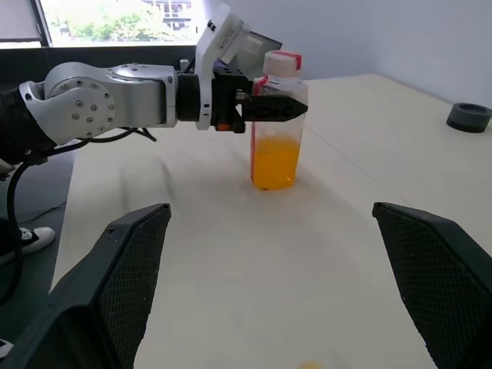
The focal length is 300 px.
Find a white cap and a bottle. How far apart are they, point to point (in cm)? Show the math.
White cap: at (282, 64), depth ≈ 30.0 cm
Bottle: at (275, 140), depth ≈ 33.5 cm
Difference across the image ≈ 7.0 cm
Depth difference = 33.5 − 30.0 = 3.5 cm
Total distance = √(difference across the image² + depth difference²) = √(7.0² + 3.5²) = 7.8 cm
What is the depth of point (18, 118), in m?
0.248
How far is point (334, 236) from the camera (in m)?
0.315
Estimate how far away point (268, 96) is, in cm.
29.6
